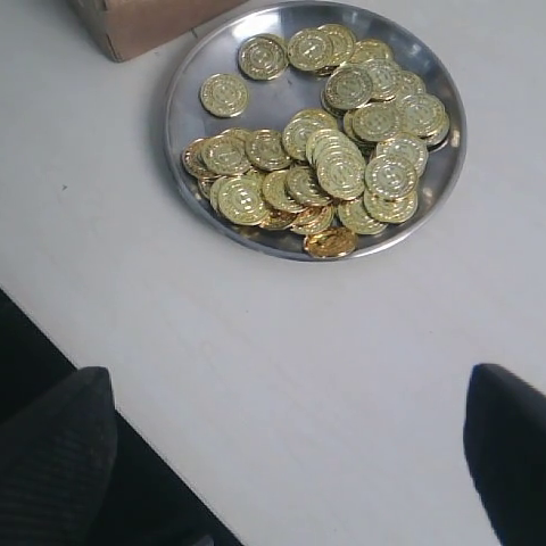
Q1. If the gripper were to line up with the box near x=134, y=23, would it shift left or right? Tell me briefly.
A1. The box near x=134, y=23? left.

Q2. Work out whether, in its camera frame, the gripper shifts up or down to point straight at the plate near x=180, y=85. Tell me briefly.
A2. Shift up, then it points at the plate near x=180, y=85.

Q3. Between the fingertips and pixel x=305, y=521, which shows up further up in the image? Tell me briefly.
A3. In the image, the fingertips appear further up.

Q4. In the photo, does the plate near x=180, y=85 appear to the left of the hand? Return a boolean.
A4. true

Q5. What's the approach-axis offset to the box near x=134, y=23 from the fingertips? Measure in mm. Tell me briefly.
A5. Roughly 322mm.

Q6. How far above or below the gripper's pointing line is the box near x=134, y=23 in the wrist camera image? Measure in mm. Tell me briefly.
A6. The box near x=134, y=23 is 85mm up.

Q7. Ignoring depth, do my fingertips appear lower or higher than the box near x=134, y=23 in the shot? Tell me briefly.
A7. In the shot, the fingertips appear lower than the box near x=134, y=23.

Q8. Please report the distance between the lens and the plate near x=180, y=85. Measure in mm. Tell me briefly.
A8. It's 397mm away.

